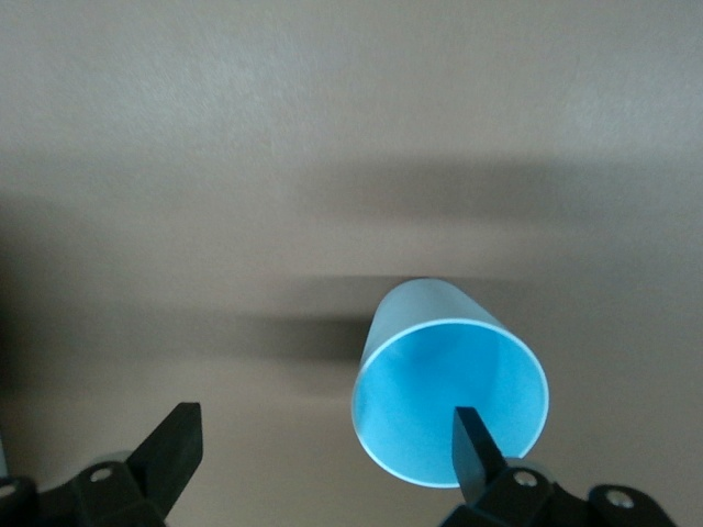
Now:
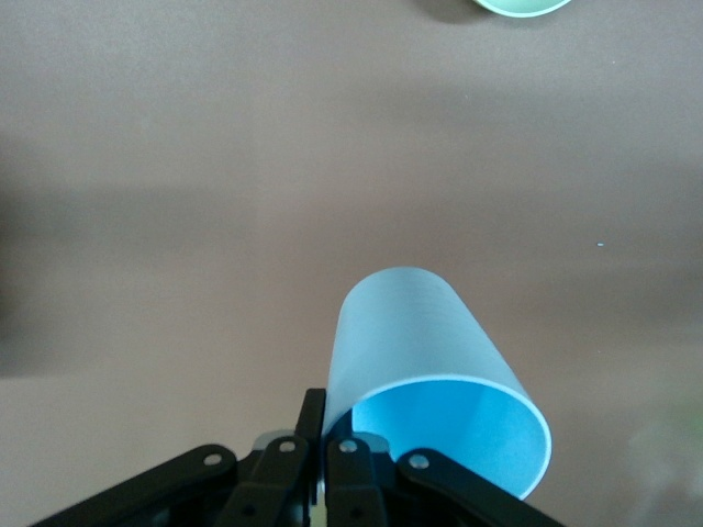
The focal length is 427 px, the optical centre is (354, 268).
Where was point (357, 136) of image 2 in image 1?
[639, 211]
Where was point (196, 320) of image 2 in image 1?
[324, 504]
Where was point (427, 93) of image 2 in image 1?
out of view
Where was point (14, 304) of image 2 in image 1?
[57, 467]
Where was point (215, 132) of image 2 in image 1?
[396, 205]
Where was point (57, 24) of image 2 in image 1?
[170, 41]
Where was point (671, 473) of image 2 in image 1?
out of view
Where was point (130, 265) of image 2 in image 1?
[232, 415]
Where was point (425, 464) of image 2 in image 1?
on the gripper
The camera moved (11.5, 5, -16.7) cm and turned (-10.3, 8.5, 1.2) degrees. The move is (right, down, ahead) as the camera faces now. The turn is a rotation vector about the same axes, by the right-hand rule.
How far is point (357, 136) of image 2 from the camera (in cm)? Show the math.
Same point in image 1: (639, 211)
Lens distortion: small
Corrected for the turn = (639, 211) rotated by (10.3, -8.5, -1.2) degrees = (562, 133)
Disparity in x = 562 - 357 = 205 px
Pixels from centre = 562 - 354 = 208 px
Depth = (focal length × move right - pixels from centre × move ahead) / disparity = (427 × 11.5 - 208 × (-16.7)) / 205 = (4910.5 - (-3473.6)) / 205 = 8384.1 / 205 = 40.9 cm
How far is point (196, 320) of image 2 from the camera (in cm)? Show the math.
Same point in image 1: (324, 504)
Lens distortion: small
Corrected for the turn = (324, 504) rotated by (10.3, -8.5, -1.2) degrees = (268, 417)
Disparity in y = 417 - 320 = 97 px
Pixels from centre = 417 - 268 = 149 px
Depth = (focal length × move down - pixels from centre × move ahead) / disparity = (427 × 5 - 149 × (-16.7)) / 97 = (2135 - (-2488.3)) / 97 = 4623.3 / 97 = 47.7 cm
